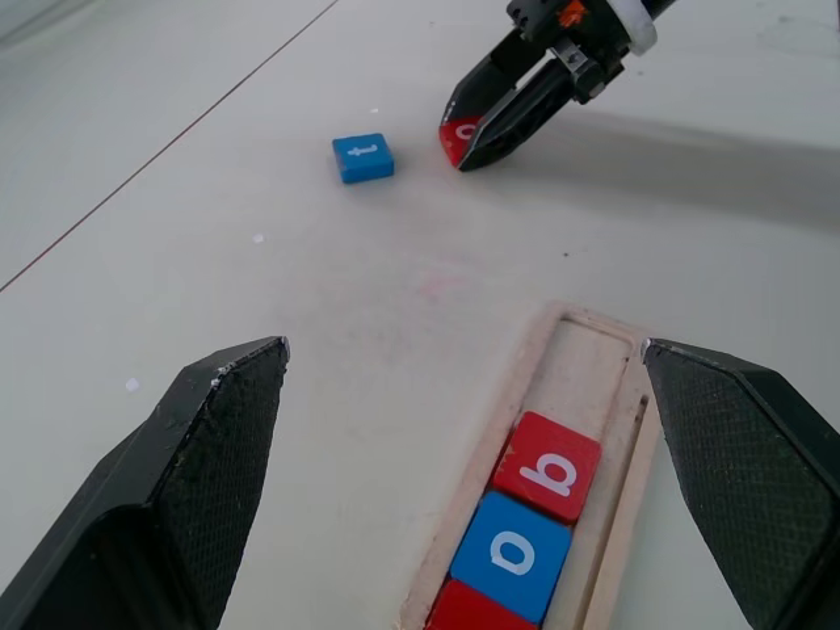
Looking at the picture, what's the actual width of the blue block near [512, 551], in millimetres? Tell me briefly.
roughly 31mm
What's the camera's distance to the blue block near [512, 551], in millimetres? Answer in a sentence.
The camera is 165mm from the blue block near [512, 551].
